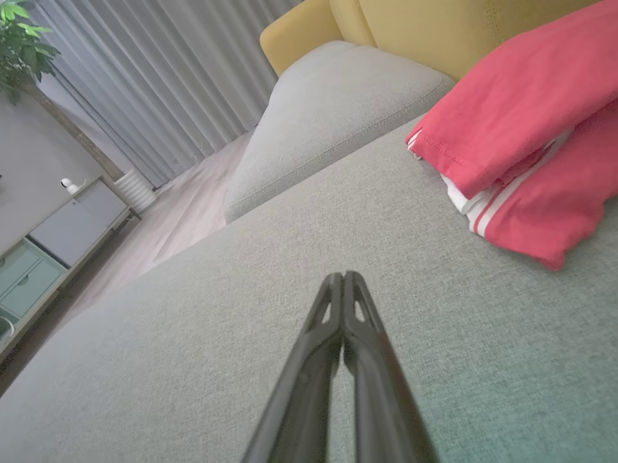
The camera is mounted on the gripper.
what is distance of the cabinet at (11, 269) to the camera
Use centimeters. 201.6 cm.
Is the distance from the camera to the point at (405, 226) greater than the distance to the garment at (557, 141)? Yes.
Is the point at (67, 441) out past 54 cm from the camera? No.
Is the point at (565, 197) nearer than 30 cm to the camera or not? Yes.
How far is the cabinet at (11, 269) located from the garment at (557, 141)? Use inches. 106.2 in.
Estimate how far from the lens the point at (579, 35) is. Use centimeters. 17.8 cm.
